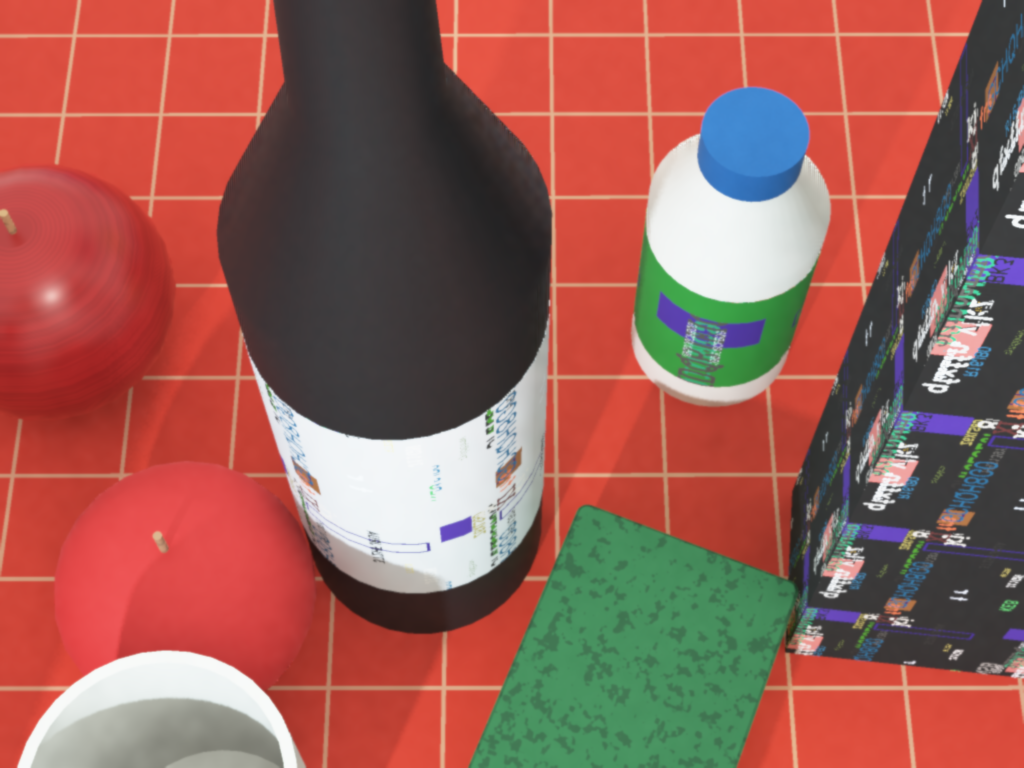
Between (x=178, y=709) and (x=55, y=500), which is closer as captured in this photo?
(x=178, y=709)

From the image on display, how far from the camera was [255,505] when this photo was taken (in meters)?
0.487

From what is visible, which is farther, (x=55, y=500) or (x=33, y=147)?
(x=33, y=147)

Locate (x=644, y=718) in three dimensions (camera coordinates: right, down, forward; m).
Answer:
(0.038, 0.095, 0.481)

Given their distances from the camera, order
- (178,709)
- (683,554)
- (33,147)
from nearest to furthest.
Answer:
(178,709), (683,554), (33,147)

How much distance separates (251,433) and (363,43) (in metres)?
0.281

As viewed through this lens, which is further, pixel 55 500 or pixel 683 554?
pixel 55 500

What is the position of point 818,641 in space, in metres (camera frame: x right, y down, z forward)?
(0.094, 0.079, 0.514)

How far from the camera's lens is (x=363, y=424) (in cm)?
38.9

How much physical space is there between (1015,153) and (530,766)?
0.828ft

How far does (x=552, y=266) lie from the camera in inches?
23.22

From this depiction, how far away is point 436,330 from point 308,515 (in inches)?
5.27

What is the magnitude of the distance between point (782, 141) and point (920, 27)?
0.198 metres

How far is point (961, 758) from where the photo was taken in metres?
0.514

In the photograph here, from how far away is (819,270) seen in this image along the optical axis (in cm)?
58.9

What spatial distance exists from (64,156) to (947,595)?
0.347 metres

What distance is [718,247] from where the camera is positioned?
1.590 ft

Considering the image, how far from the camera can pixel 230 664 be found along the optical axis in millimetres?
472

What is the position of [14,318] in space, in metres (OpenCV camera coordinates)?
(-0.149, -0.020, 0.503)

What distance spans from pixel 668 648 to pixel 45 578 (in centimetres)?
20.2

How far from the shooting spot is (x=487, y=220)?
35.3 centimetres

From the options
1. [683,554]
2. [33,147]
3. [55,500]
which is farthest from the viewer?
[33,147]

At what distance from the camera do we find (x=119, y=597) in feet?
1.530
